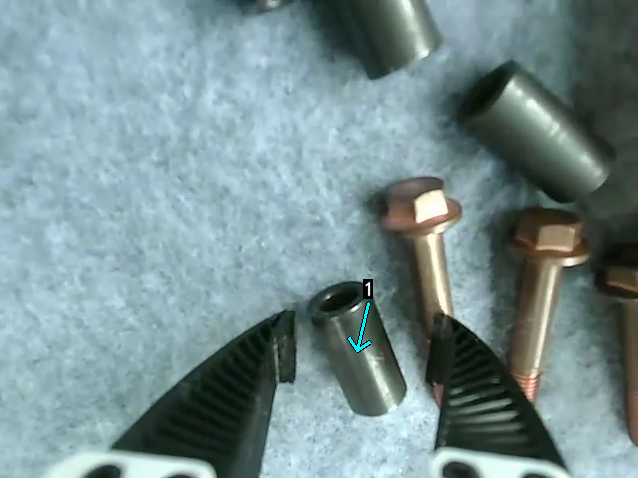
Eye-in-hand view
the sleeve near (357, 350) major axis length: 36 mm
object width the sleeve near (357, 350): 16 mm
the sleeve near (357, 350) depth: 112 mm
